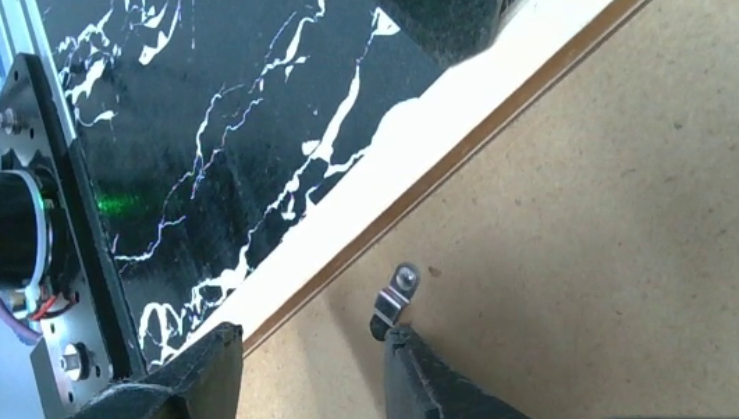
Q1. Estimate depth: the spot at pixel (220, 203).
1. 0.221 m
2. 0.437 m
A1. 1.

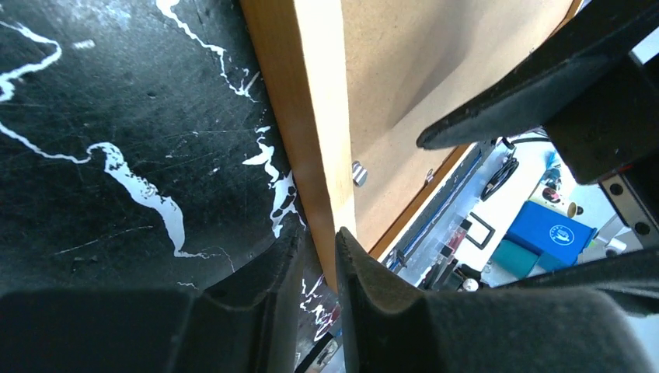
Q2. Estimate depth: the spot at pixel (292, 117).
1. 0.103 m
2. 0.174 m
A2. 1.

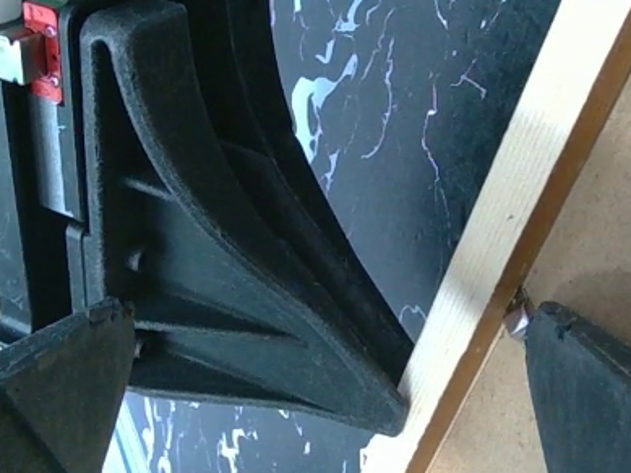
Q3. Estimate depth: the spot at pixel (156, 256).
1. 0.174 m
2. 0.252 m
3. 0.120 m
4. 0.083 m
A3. 1.

